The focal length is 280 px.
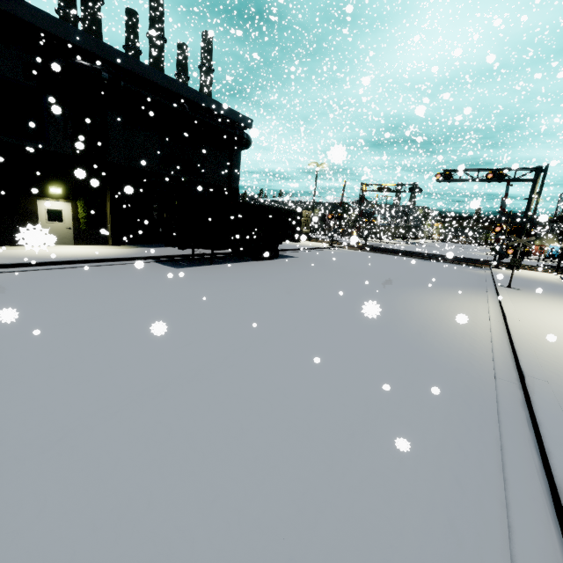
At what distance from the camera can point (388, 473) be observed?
10.6 ft

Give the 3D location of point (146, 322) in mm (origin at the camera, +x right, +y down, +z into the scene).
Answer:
(-3303, 1001, 6887)

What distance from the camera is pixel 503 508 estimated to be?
2932 mm

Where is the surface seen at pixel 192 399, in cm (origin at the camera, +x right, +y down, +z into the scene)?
(-133, 176, 419)

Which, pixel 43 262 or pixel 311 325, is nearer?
pixel 311 325

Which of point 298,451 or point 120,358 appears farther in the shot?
point 120,358

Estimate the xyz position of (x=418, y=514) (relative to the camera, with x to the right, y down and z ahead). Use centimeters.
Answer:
(136, 231, 279)

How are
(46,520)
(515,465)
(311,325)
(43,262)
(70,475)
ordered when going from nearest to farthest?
(46,520), (70,475), (515,465), (311,325), (43,262)

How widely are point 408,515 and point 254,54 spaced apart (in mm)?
10660

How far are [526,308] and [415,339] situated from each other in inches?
275

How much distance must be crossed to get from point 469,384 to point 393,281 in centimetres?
1092

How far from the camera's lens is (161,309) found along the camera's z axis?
7906mm

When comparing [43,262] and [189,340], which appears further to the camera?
[43,262]

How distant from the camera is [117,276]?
11102 mm

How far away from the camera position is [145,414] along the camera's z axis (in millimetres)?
3795

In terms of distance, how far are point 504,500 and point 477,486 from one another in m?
0.25

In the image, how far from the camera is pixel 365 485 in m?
3.06

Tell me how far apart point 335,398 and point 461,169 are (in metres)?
5.99

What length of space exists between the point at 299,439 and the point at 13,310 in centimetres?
343

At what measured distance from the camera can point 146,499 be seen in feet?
8.84

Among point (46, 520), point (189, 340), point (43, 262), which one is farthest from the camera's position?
point (43, 262)

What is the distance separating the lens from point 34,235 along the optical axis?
1917 mm

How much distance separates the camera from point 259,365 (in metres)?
5.34
